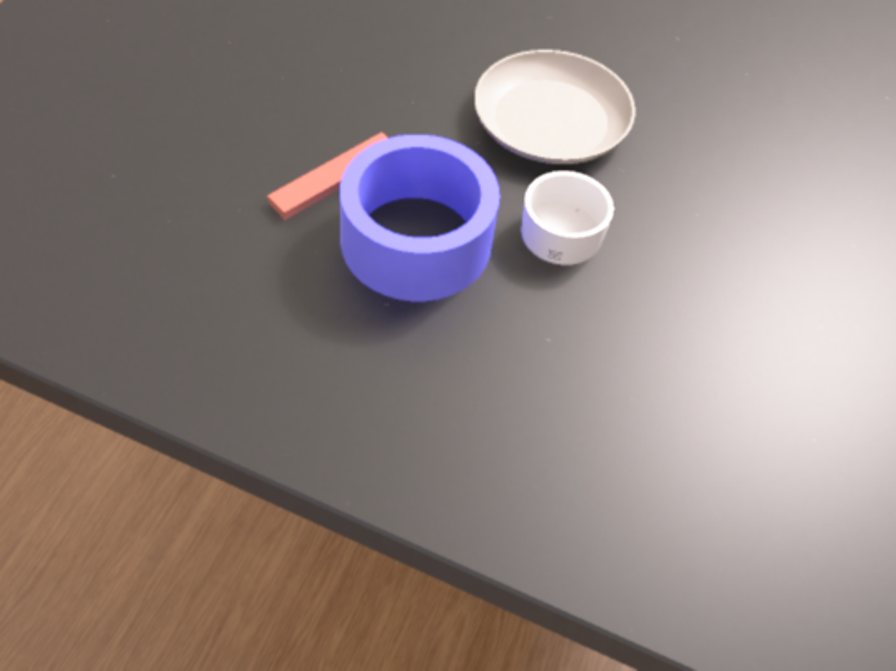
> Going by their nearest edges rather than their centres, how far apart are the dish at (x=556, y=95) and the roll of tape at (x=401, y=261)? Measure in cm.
5 centimeters.
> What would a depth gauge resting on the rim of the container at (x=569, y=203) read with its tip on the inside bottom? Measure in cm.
3 centimeters.
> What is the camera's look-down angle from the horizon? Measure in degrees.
55 degrees.
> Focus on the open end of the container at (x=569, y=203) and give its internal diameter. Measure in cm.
5 centimeters.
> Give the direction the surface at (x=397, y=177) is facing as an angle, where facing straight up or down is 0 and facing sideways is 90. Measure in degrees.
90 degrees.
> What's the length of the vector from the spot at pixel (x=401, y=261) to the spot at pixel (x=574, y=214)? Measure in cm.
14 centimeters.
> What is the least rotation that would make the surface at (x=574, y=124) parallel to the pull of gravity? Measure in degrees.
90 degrees.
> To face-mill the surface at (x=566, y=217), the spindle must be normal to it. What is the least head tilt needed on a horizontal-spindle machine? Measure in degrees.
90 degrees.
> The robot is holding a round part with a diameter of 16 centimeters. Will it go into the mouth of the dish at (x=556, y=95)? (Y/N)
N.
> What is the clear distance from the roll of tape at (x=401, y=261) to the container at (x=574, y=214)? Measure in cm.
2 centimeters.
